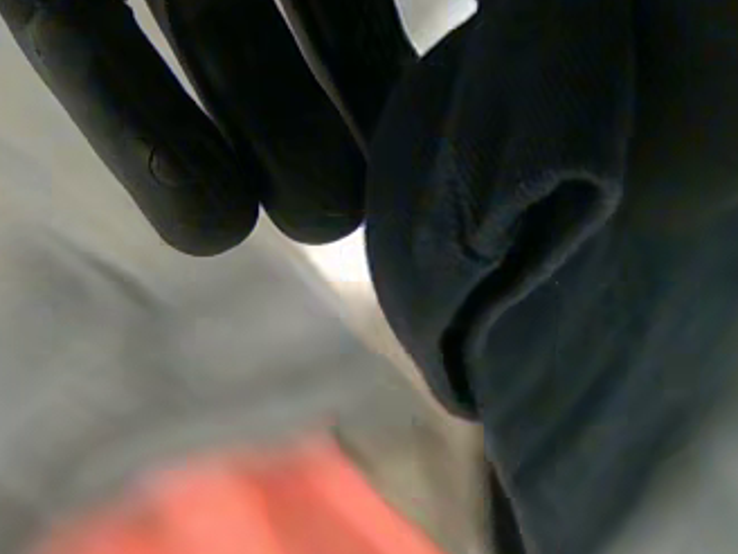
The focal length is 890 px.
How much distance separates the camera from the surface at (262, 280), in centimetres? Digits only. 43.2
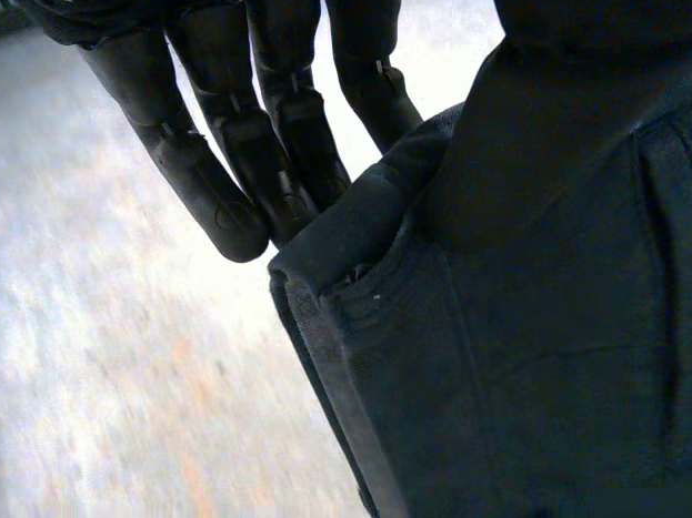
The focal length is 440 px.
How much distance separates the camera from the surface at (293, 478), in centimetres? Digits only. 50.3
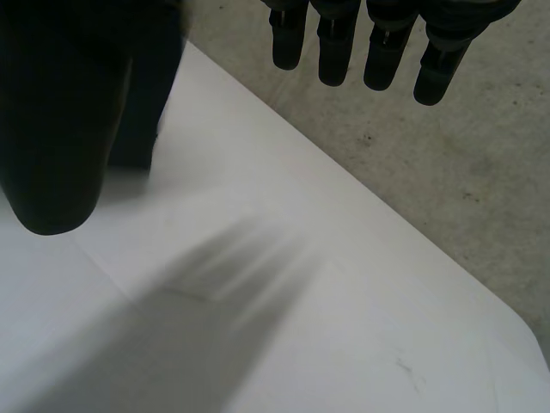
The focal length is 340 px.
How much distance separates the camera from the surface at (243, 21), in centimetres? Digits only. 70.4
